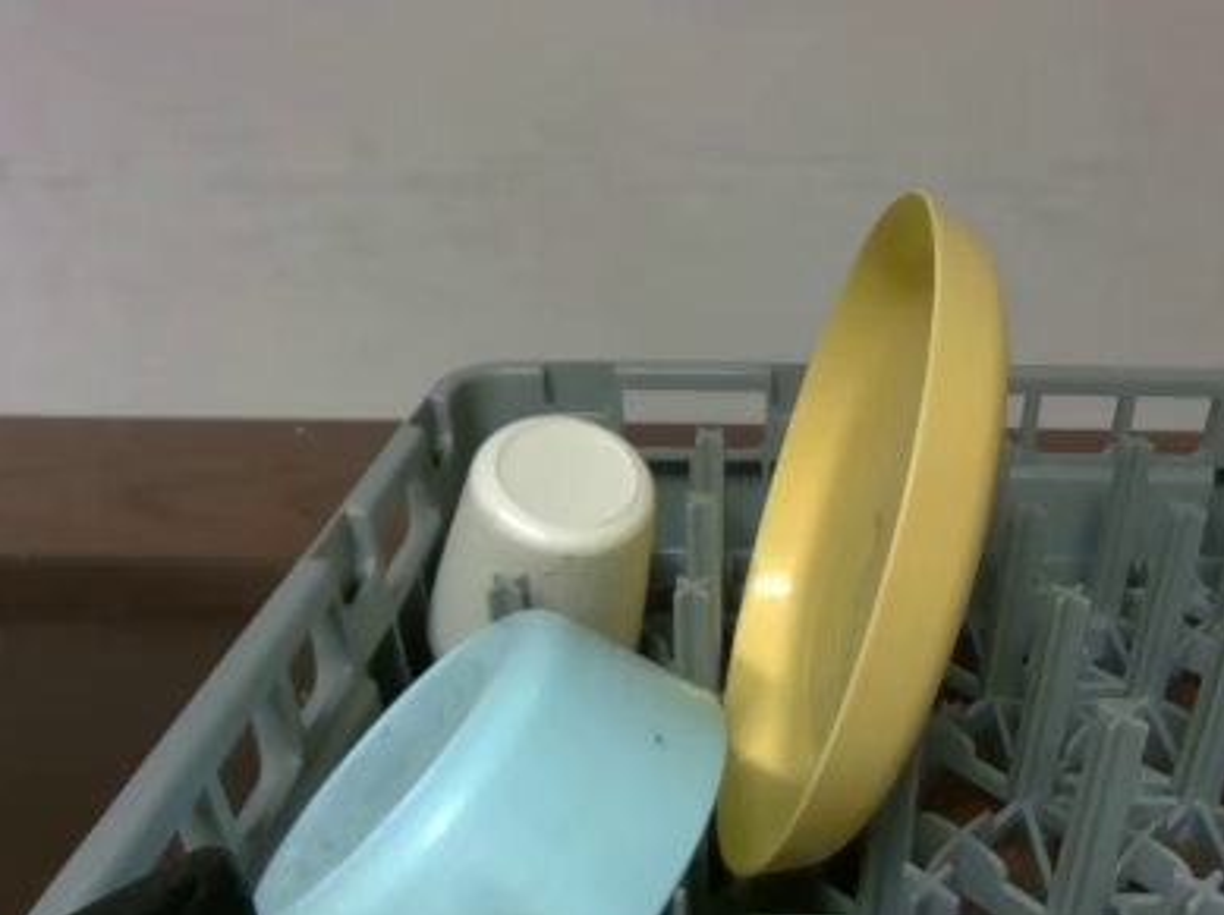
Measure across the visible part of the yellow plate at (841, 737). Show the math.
Physical size ~ 14.9 cm
Edges: (781, 865), (956, 225)
Size in the image = sqrt((956 - 781)**2 + (865 - 225)**2) = 663 px
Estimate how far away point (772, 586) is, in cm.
35.6
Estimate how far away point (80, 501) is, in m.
0.529
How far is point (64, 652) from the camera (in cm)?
41.0
